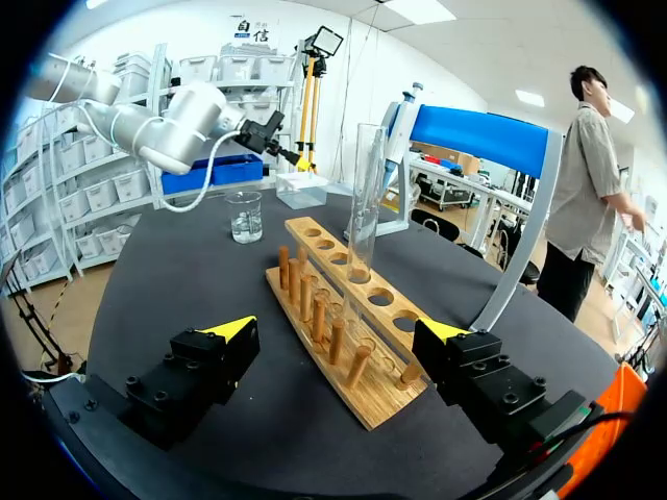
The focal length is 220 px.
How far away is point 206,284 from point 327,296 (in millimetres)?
178

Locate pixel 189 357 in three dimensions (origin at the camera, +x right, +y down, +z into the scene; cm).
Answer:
(-5.0, 3.9, 5.4)

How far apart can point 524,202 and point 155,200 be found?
2.98 m

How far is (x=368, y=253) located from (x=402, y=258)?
22.4 cm

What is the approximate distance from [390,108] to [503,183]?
5.76 m

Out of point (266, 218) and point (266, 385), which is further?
point (266, 218)

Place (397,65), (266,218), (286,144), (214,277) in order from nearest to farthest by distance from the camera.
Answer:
1. (214,277)
2. (266,218)
3. (286,144)
4. (397,65)

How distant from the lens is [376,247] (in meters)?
0.41

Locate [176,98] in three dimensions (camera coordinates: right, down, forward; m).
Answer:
(-0.261, -0.235, 0.223)

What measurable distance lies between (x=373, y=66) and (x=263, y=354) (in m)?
3.21

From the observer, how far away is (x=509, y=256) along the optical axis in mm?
1012

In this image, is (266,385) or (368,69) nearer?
(266,385)

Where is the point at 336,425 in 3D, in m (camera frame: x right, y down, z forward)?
(-0.002, 0.154, 0.139)

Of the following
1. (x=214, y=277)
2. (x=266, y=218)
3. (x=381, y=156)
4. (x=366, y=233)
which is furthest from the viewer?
(x=266, y=218)

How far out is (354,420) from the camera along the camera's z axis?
0.472 ft

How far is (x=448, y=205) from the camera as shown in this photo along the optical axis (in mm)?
3362

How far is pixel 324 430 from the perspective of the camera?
13.4 centimetres

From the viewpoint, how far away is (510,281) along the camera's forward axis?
191 mm

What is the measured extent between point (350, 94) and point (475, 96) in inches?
144.11

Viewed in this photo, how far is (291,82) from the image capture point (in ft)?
4.65

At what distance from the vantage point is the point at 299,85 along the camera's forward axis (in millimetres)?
1459

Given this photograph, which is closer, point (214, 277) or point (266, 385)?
point (266, 385)

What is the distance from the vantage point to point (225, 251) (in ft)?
1.17
